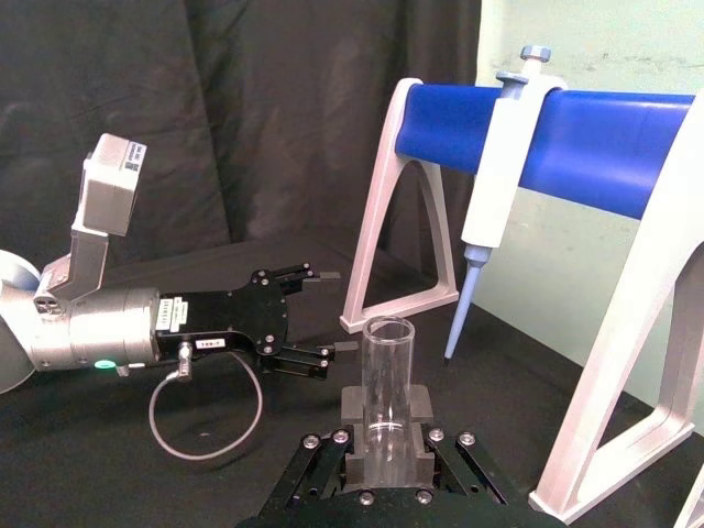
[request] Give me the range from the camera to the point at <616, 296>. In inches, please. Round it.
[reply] About 10 in
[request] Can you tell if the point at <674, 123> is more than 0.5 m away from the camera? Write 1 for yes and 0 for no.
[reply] 0
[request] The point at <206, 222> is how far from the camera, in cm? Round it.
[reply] About 73 cm
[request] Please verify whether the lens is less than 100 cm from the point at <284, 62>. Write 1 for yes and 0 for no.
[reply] 1
